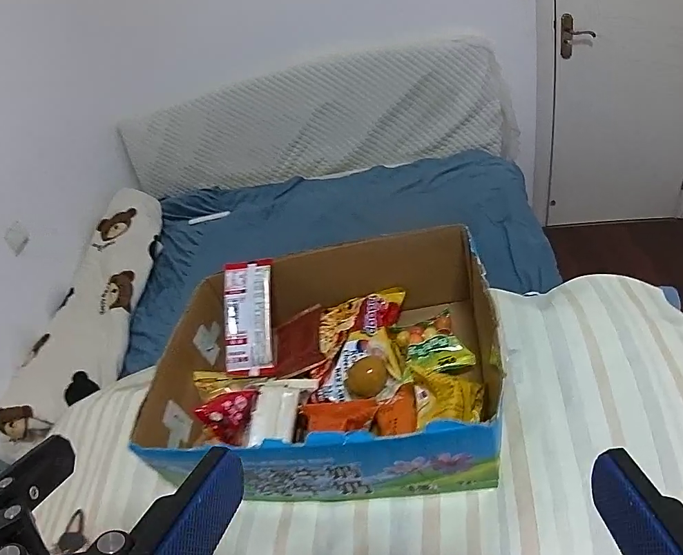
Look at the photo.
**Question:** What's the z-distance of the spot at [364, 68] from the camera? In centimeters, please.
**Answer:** 125.1

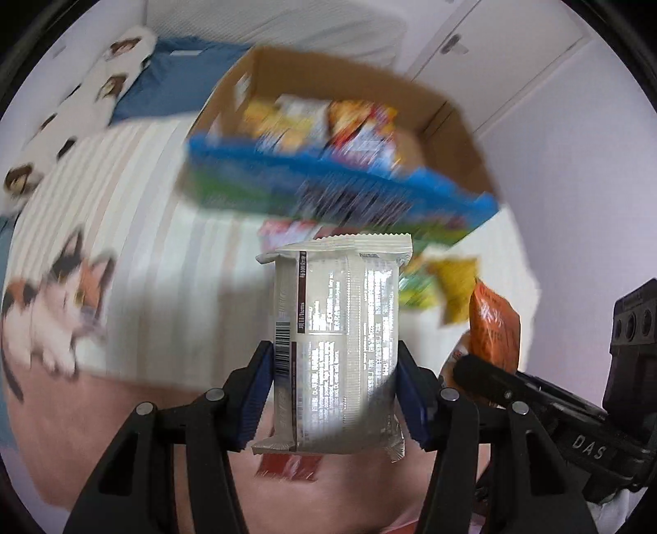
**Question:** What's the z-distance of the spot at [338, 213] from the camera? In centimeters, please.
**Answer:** 31.0

